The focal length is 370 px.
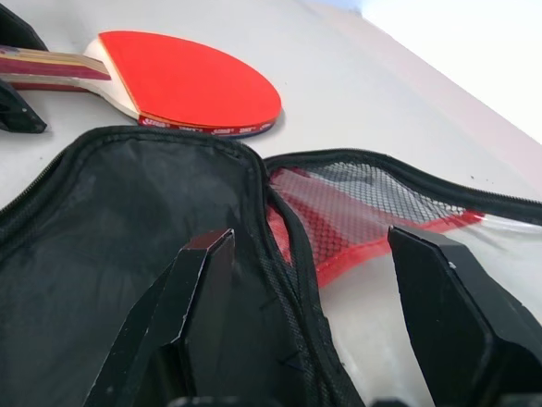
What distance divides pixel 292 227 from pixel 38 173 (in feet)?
0.437

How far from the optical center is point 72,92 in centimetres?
24.3

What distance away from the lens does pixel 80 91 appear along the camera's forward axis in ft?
0.810

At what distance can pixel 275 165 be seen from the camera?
24.7 cm

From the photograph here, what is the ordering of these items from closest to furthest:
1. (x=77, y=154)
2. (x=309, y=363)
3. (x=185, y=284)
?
(x=185, y=284)
(x=309, y=363)
(x=77, y=154)

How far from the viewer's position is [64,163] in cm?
18.3

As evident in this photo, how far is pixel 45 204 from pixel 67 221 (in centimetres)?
1.2

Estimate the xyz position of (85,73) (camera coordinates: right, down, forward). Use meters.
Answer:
(-0.124, -0.087, 0.241)

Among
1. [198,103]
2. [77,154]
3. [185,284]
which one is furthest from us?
[198,103]

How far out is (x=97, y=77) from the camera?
0.811 feet

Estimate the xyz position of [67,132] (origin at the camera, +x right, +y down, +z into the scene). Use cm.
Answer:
(-12.0, -4.2, 21.4)

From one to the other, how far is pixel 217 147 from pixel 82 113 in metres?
0.089

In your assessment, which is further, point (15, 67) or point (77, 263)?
point (15, 67)

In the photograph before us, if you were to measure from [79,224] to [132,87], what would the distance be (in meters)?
0.127

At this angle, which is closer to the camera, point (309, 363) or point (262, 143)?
point (309, 363)

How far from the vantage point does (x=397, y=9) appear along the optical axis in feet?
2.275

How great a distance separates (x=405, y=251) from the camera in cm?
9.3

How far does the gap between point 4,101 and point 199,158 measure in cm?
10.7

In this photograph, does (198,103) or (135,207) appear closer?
(135,207)

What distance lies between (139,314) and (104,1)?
403mm

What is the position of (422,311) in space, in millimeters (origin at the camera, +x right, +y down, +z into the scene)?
(34, 24, 82)

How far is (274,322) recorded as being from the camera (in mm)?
153

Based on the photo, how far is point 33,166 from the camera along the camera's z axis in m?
0.188
